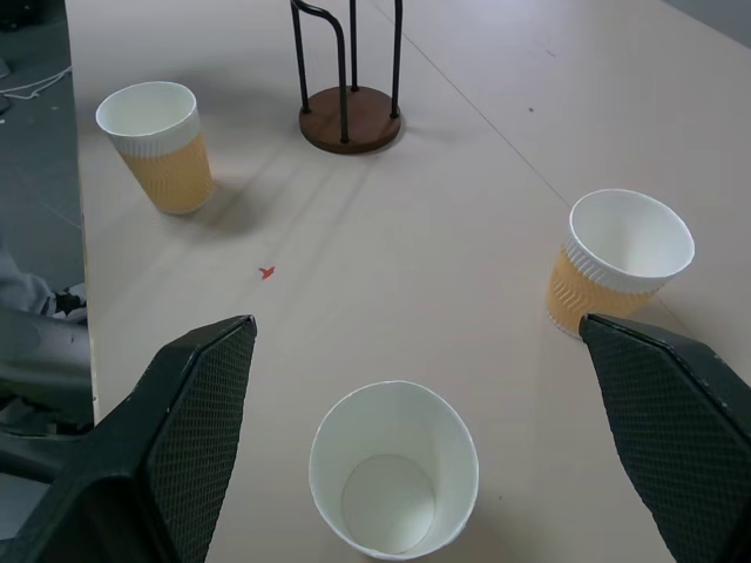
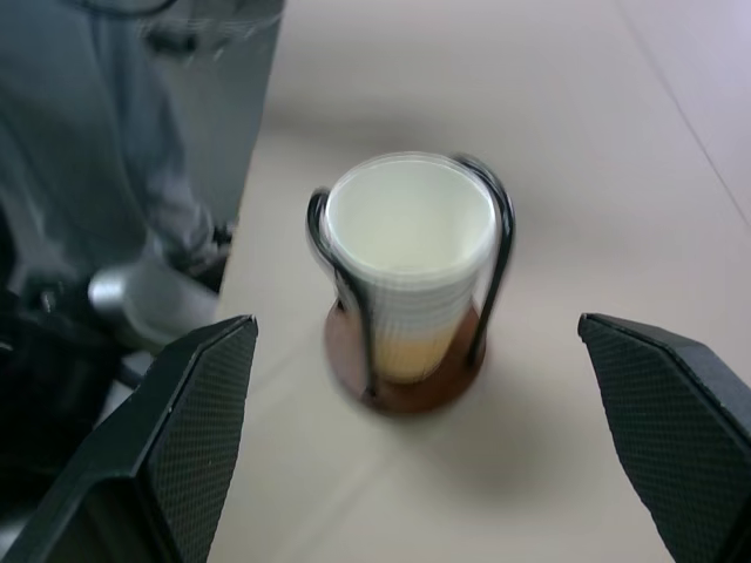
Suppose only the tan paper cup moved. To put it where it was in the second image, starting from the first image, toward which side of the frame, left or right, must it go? right
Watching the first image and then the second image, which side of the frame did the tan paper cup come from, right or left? left
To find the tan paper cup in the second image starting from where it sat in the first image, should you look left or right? right
